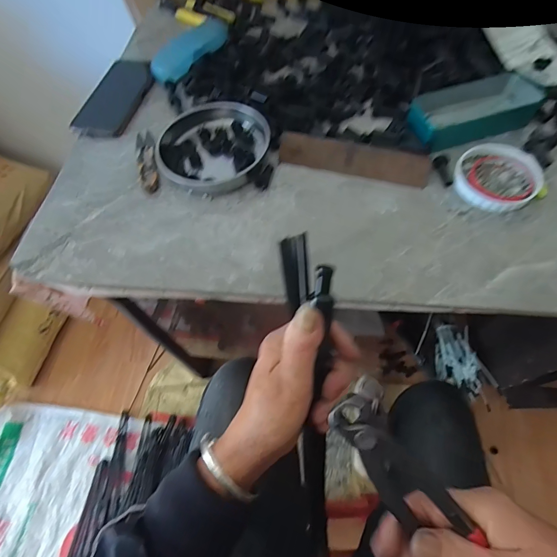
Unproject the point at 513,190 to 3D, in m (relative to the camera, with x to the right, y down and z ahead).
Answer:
(0.272, -0.102, 0.404)

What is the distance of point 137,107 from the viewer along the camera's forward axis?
0.54 metres

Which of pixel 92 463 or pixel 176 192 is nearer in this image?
pixel 176 192

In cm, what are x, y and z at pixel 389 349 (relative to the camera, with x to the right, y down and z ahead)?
(35.6, 22.8, 111.6)

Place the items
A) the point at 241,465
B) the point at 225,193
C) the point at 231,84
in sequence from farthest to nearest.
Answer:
the point at 231,84, the point at 225,193, the point at 241,465

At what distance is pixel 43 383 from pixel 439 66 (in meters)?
1.40

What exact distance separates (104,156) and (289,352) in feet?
1.34

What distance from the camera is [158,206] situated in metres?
0.43

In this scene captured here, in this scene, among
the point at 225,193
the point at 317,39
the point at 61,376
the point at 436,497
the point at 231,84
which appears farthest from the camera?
the point at 61,376

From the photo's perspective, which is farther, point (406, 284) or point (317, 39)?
point (317, 39)

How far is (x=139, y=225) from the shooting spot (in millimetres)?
418

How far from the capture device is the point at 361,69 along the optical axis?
54.3 centimetres

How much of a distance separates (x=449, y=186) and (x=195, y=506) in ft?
1.36

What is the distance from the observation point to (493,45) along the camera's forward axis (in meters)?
0.54

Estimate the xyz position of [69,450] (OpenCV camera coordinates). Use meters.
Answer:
(-0.636, 0.524, 1.061)

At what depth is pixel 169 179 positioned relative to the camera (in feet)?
1.47

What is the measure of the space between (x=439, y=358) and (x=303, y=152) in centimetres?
90.1

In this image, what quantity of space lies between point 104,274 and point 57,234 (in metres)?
0.09

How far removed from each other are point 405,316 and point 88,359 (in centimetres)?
109.7

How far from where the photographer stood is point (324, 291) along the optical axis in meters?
0.25

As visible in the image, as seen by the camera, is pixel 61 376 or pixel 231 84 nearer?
pixel 231 84

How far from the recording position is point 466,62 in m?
0.51

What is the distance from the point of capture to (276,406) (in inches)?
9.50
